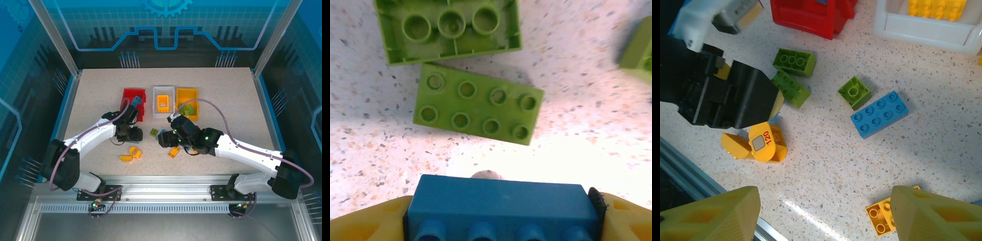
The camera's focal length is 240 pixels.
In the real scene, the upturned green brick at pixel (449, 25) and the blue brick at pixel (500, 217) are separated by 9 centimeters, point to point.
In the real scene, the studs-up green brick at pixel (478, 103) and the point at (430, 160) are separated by 5 centimeters, point to point.
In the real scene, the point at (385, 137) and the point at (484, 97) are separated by 7 centimeters, point to point.
